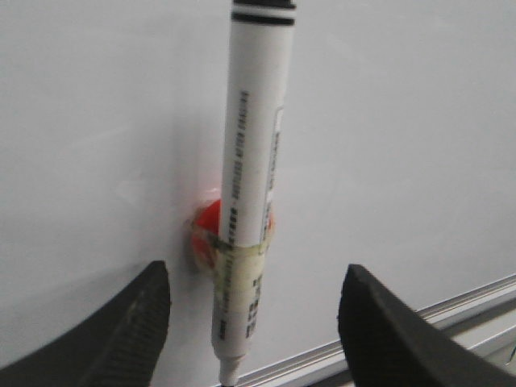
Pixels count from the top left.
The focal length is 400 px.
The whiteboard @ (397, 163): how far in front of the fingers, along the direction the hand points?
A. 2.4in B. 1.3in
A. 2.4in
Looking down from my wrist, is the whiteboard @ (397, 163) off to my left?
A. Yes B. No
B. No
